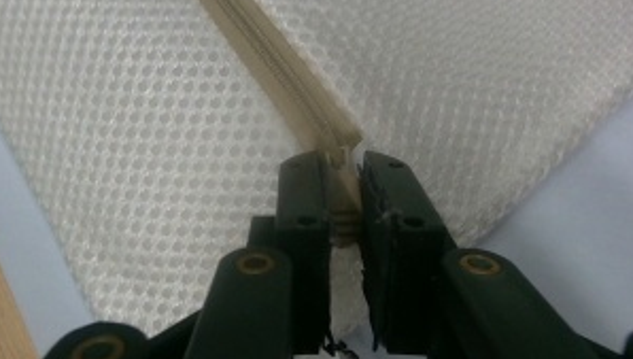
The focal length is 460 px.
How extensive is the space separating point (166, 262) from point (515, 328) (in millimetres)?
70

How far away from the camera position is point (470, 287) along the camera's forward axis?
0.213 ft

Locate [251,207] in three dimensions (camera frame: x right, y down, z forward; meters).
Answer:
(-0.014, 0.006, 0.102)

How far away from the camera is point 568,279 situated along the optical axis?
13.7 centimetres

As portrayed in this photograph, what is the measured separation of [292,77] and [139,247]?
0.176 ft

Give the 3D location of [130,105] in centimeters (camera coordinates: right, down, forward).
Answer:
(-4.6, -1.8, 11.1)

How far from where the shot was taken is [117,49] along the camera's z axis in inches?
4.51

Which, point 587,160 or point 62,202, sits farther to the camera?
point 587,160

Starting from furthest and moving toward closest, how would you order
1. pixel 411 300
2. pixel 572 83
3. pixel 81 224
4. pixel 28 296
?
pixel 572 83, pixel 28 296, pixel 81 224, pixel 411 300

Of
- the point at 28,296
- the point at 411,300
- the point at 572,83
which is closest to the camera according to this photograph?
the point at 411,300

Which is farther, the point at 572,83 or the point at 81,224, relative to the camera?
the point at 572,83

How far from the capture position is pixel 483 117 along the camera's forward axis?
129 mm

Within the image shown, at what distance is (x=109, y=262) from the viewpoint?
10.1 cm

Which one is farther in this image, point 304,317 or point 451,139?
point 451,139

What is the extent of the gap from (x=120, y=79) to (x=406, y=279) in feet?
0.277

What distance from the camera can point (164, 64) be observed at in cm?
11.3

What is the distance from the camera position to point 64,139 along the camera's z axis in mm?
112

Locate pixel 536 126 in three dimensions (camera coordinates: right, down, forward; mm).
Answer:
(60, -15, 129)

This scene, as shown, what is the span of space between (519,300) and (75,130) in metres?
0.104

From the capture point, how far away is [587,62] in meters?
0.150

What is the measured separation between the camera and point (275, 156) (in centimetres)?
10.6

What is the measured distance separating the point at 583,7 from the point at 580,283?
90 mm

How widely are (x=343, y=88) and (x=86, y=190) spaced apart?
0.222ft
